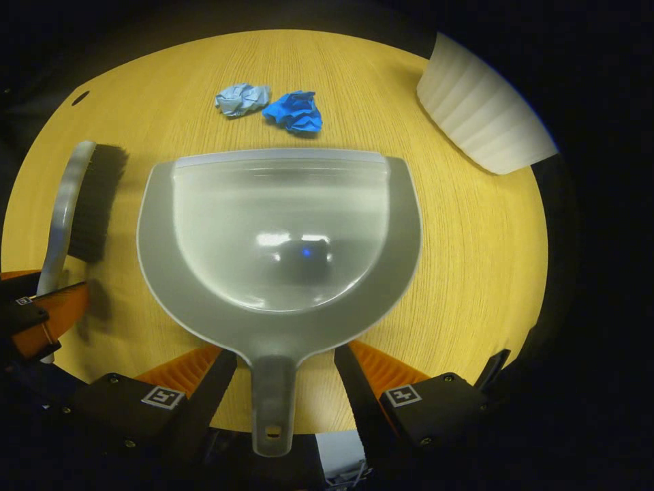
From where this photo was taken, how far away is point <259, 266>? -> 5.7 in.
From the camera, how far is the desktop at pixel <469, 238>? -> 7.3 in.
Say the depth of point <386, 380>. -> 3.5 in.
